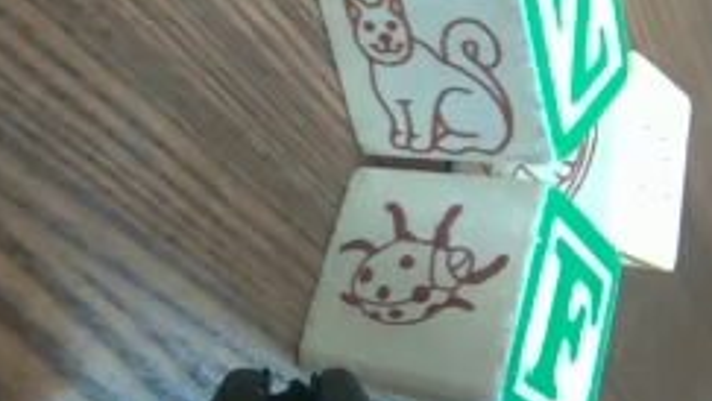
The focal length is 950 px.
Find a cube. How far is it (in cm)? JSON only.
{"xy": [464, 300], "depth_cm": 11.3}
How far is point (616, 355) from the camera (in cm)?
22.0
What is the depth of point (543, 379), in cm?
11.4
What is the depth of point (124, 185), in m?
0.105
